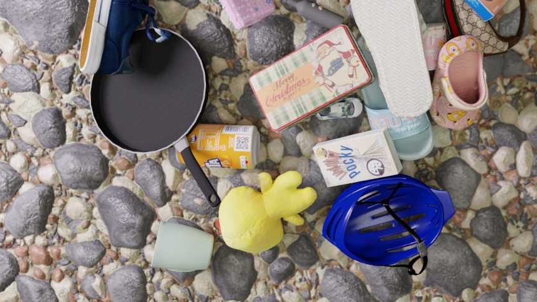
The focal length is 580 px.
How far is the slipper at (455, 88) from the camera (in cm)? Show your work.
Edge pixels: (463, 35), (456, 130)
True span across the view ≈ 16.1 cm
Span in the image = √((463 - 456)² + (130 - 35)²) = 95 px
Depth = focal length × true span / span in the image = 580 × 16.1 / 95 = 98.3 cm
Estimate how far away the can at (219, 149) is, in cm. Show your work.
Edge pixels: (189, 145), (260, 148)
True span across the view ≈ 12.9 cm
Span in the image = √((260 - 189)² + (148 - 145)²) = 71 px
Depth = focal length × true span / span in the image = 580 × 12.9 / 71 = 105.4 cm
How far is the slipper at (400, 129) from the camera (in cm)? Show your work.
Edge pixels: (356, 43), (433, 136)
True span across the view ≈ 21.3 cm
Span in the image = √((433 - 356)² + (136 - 43)²) = 121 px
Depth = focal length × true span / span in the image = 580 × 21.3 / 121 = 102.1 cm
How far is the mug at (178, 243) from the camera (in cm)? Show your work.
Edge pixels: (155, 243), (211, 254)
True span across the view ≈ 10.9 cm
Span in the image = √((211 - 155)² + (254 - 243)²) = 57 px
Depth = focal length × true span / span in the image = 580 × 10.9 / 57 = 110.9 cm
